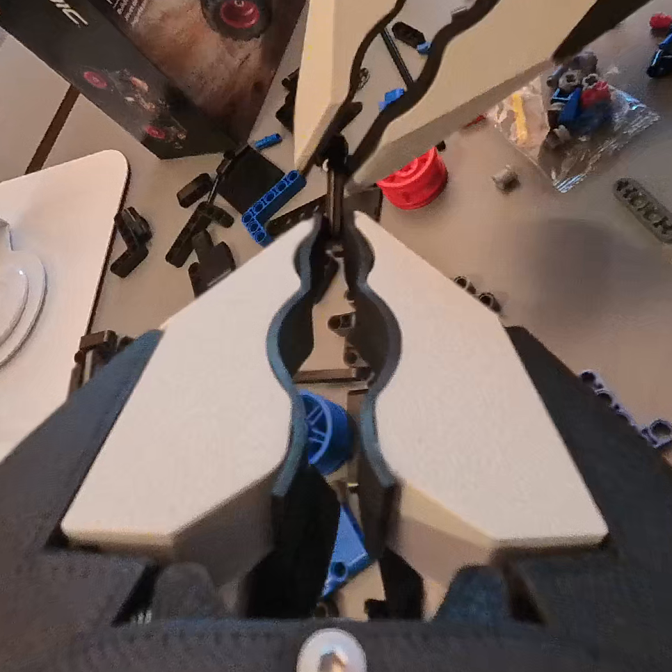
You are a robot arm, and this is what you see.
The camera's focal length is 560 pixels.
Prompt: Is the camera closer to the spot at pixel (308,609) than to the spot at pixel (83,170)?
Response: yes

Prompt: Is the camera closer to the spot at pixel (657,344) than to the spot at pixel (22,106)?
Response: yes

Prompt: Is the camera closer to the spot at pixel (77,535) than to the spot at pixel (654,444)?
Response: yes

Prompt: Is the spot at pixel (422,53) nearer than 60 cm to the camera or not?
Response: yes

